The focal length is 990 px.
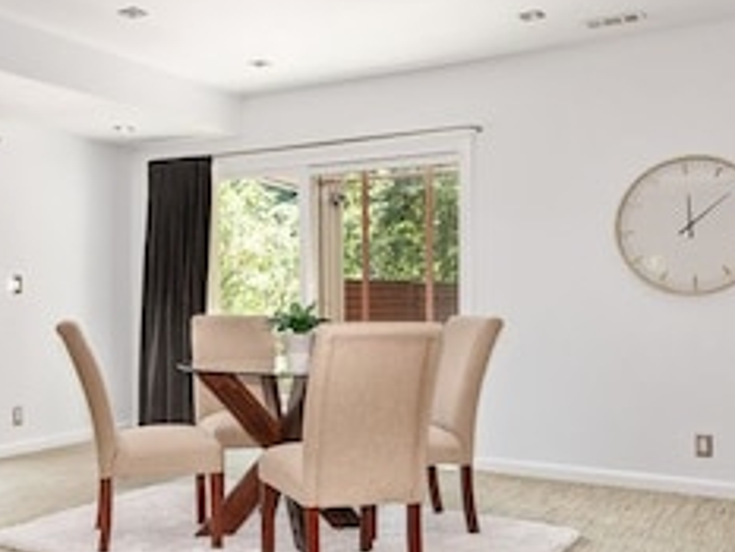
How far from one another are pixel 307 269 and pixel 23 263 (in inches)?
76.3

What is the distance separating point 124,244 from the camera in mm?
7404

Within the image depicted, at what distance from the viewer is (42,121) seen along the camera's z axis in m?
6.33

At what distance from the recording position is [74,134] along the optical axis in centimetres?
686

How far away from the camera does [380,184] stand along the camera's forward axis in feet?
21.7

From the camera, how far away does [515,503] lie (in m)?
5.24

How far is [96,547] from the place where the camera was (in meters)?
4.07

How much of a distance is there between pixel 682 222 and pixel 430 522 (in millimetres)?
2185

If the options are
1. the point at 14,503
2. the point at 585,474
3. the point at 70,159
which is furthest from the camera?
the point at 70,159

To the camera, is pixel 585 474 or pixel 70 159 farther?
pixel 70 159

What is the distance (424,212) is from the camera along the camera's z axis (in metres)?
6.46

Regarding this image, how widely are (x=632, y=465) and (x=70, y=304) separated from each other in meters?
3.83

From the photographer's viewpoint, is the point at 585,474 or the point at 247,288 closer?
the point at 585,474

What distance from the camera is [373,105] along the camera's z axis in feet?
21.4

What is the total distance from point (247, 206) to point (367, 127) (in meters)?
1.10

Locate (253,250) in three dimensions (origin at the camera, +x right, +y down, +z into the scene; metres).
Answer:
(-0.84, -0.19, 7.03)

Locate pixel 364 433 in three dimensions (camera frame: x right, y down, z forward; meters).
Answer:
(-0.03, 0.55, 3.57)

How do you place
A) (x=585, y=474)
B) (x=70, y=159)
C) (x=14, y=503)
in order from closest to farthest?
(x=14, y=503), (x=585, y=474), (x=70, y=159)

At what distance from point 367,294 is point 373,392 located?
3.16 metres

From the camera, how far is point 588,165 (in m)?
5.84

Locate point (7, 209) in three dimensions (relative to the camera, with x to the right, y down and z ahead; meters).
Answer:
(-2.42, -0.44, 6.32)

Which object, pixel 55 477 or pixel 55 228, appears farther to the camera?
pixel 55 228

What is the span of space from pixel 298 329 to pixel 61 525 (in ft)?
5.06
